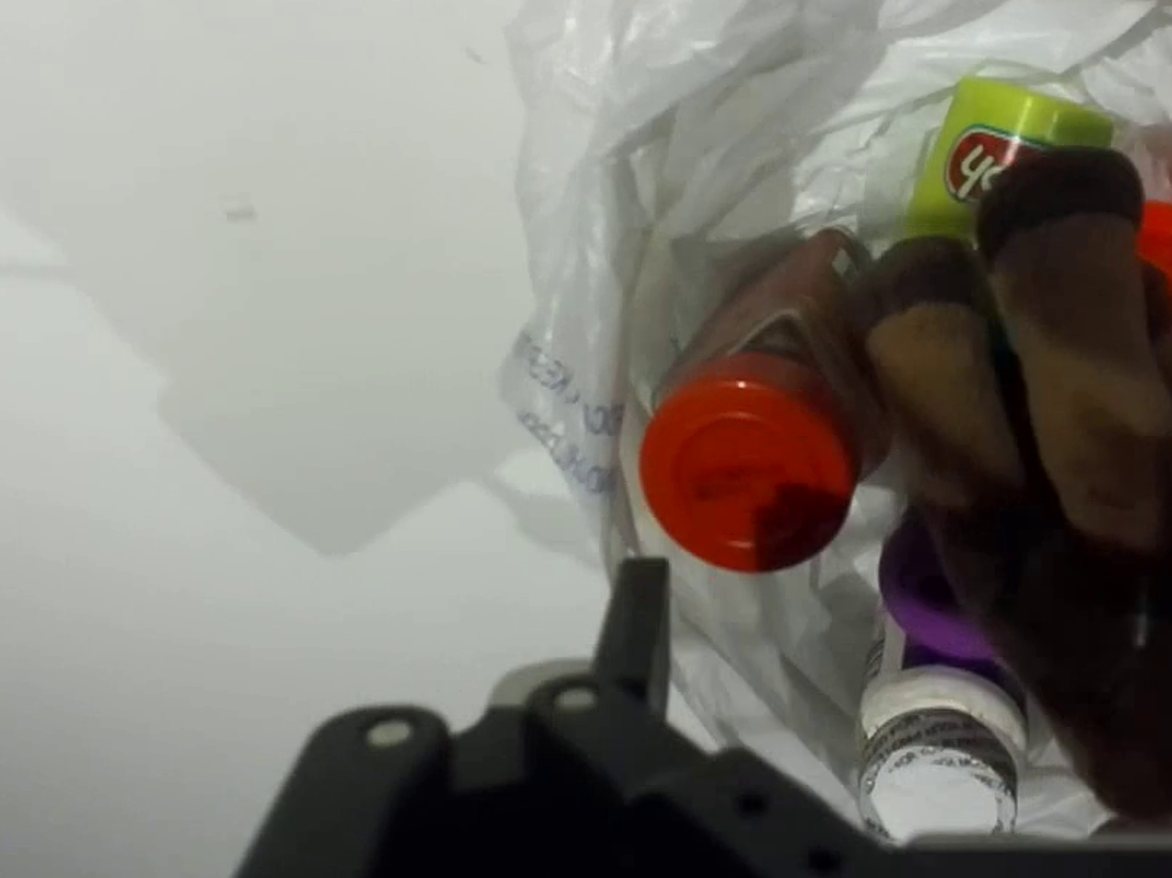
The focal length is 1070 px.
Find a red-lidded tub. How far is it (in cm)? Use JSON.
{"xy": [746, 468], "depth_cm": 21.1}
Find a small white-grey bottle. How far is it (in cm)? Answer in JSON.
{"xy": [942, 782], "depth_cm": 26.7}
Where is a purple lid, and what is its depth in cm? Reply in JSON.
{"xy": [928, 614], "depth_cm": 26.9}
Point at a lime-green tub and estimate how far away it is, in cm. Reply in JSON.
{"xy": [1001, 130], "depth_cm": 24.2}
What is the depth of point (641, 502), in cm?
22.5
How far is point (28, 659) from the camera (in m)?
0.46
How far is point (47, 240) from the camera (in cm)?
35.7
